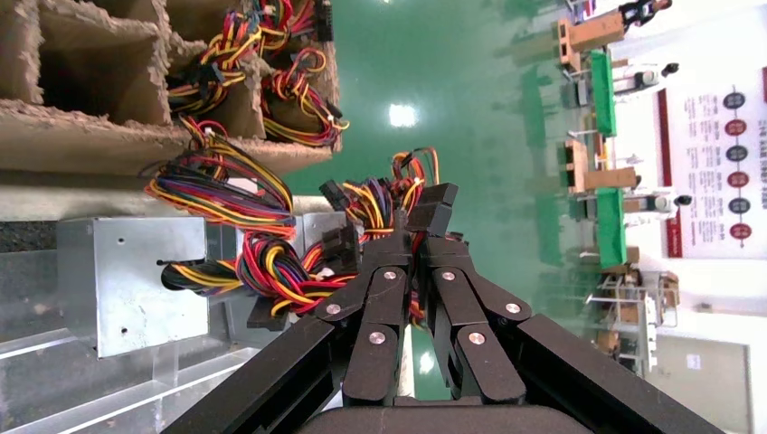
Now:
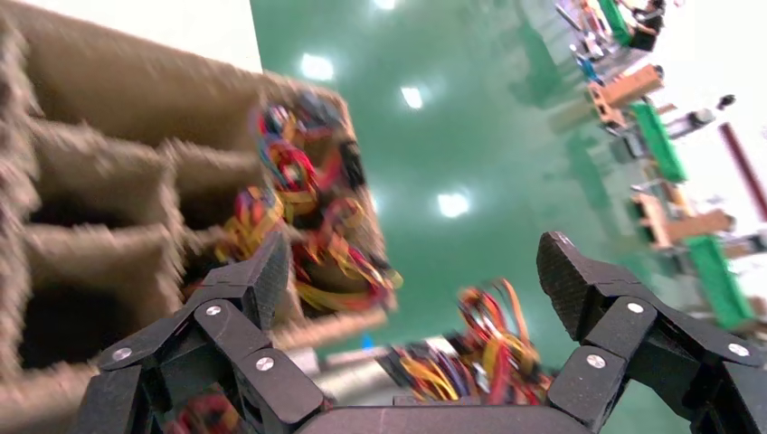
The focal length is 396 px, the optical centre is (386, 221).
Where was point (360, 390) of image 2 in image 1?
[301, 209]
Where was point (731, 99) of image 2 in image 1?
[674, 67]
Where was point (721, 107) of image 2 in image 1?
[665, 73]
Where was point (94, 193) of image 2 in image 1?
out of view
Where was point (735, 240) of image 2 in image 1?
[635, 197]
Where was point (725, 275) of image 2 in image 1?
[619, 225]
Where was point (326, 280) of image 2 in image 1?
[285, 117]
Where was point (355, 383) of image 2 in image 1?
[298, 206]
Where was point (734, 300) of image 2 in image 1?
[618, 247]
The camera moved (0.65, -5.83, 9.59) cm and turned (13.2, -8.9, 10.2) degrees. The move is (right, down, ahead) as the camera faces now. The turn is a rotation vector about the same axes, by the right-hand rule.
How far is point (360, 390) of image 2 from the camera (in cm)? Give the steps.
In image 1: (301, 209)
Lens distortion: small
Without the rotation = (301, 209) rotated by (-13.2, 8.9, -10.2) degrees = (370, 310)
Parallax in y = 310 - 390 = -80 px
Pixels from centre = 310 - 221 = 89 px
Depth = (focal length · move down - pixels from centre · move ahead) / parallax = (396 · (-5.83) - 89 · 9.59) / (-80) = (-2308.68 - 853.51) / (-80) = -3162.19 / (-80) = 39.5 cm
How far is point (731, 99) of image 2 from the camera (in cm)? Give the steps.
In image 1: (674, 67)
Lens distortion: small
Without the rotation = (674, 67) rotated by (-13.2, 8.9, -10.2) degrees = (724, 97)
Parallax in x = 724 - 731 = -7 px, too small to triangulate
Depth by eye ≈ 507.9 cm
